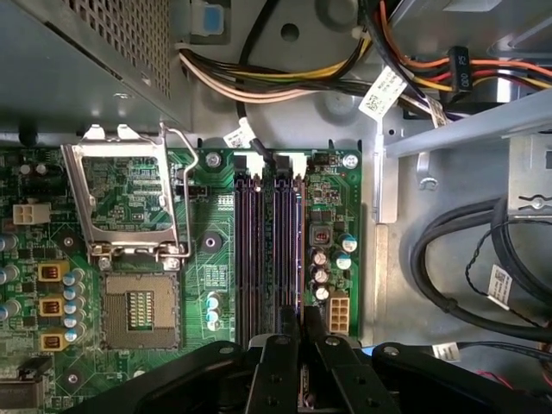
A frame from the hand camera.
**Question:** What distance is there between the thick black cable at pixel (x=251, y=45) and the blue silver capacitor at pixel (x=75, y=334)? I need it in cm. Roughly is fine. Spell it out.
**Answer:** eighteen centimetres

